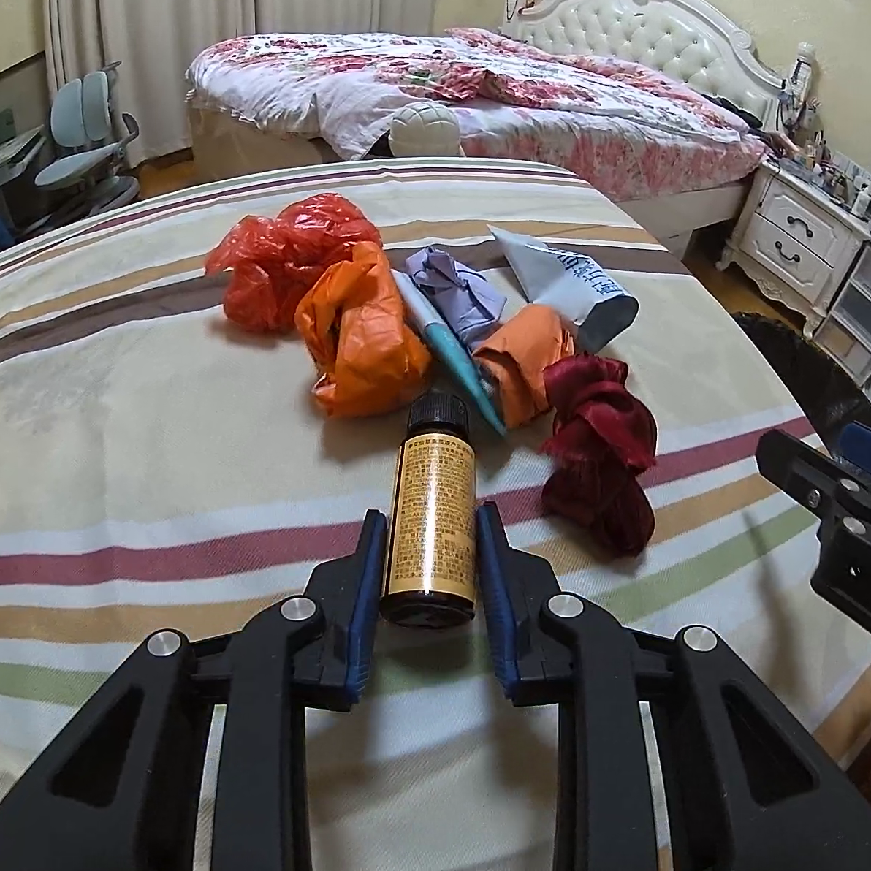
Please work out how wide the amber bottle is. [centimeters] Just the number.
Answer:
2.1
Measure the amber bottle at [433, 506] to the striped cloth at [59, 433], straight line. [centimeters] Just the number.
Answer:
16.0
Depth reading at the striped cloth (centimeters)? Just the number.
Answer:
14.0
